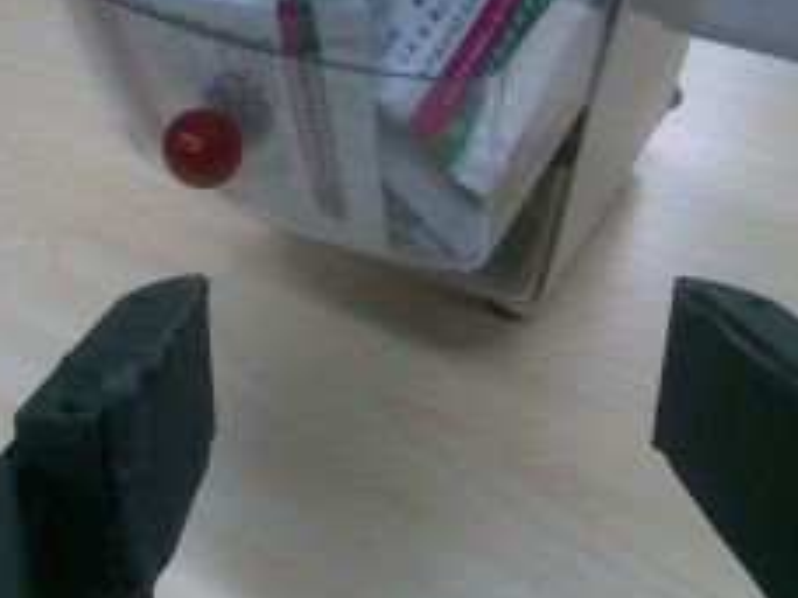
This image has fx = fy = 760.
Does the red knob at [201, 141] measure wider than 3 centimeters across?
No.

